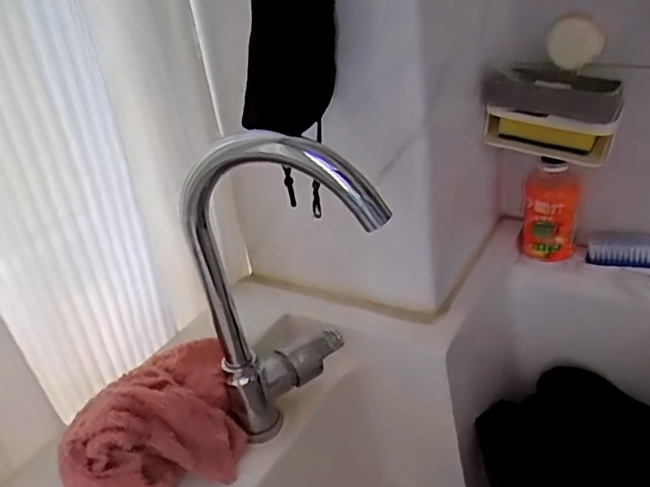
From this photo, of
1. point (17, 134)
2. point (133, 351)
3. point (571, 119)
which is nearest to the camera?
point (17, 134)

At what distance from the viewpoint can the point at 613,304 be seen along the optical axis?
0.672 m

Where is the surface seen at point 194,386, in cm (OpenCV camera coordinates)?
(-13.0, 14.2, 59.3)

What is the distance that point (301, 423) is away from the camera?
641mm

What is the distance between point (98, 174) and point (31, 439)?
0.834 ft

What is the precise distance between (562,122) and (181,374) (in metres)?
0.457

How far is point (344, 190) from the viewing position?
41.1 cm

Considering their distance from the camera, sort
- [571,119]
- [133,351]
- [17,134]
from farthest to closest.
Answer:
[133,351] → [571,119] → [17,134]

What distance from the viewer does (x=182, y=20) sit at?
605 mm

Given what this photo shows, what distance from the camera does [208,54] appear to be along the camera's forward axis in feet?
2.065

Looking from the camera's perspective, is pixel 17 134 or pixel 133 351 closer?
pixel 17 134

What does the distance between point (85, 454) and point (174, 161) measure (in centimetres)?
31.4

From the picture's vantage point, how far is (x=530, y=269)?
725 mm

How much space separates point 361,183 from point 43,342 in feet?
1.255

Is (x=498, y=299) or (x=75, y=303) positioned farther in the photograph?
(x=498, y=299)

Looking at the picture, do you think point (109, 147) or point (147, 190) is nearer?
point (109, 147)

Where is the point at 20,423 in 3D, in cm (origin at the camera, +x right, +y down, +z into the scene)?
(-27.5, 16.3, 54.6)

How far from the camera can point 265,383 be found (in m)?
0.580

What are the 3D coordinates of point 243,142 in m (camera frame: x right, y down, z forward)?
(-0.058, -0.072, 0.424)

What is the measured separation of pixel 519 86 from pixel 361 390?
0.367 meters

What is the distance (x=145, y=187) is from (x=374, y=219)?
367mm

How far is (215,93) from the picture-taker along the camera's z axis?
0.644 metres

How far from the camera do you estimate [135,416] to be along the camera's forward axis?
0.516 metres
